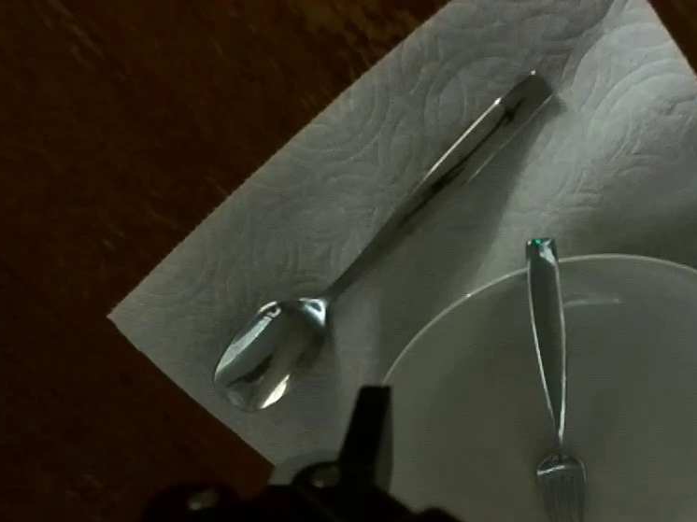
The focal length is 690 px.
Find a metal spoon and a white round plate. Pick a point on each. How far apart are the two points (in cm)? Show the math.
Metal spoon: pixel (271, 353), depth ≈ 31.7 cm
White round plate: pixel (682, 353), depth ≈ 32.1 cm
Offset in the image plane ≈ 19.2 cm
Depth offset = 32.1 - 31.7 = 0.4 cm
Total distance = sqrt(offset in the image plane^2 + depth offset^2) = sqrt(19.2^2 + 0.4^2) = 19.2 cm
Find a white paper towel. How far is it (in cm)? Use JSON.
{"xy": [619, 178], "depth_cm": 28.4}
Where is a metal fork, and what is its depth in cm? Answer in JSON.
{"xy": [561, 470], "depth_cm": 35.1}
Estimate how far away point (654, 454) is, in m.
0.353
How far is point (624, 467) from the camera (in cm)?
35.8
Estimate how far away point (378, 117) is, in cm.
29.5
